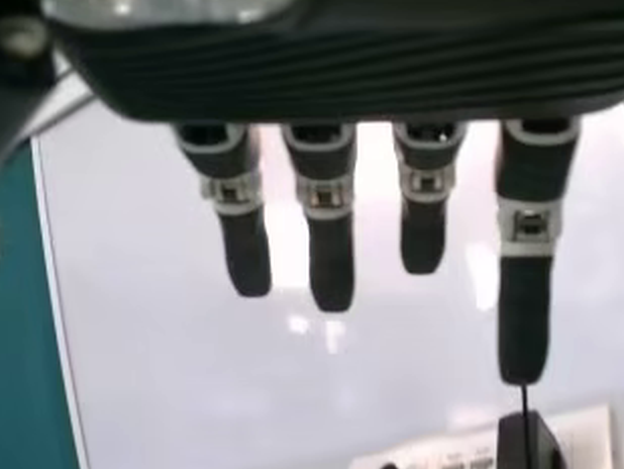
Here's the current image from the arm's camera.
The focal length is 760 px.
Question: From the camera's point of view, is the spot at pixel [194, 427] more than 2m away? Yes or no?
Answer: No.

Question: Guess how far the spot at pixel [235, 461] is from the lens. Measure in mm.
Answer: 787mm.

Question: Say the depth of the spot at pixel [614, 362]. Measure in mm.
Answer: 583mm.

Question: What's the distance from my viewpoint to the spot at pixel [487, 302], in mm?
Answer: 654mm.

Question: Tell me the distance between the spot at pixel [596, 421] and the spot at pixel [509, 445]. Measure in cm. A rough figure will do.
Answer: 9cm.

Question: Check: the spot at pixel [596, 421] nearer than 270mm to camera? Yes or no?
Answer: No.

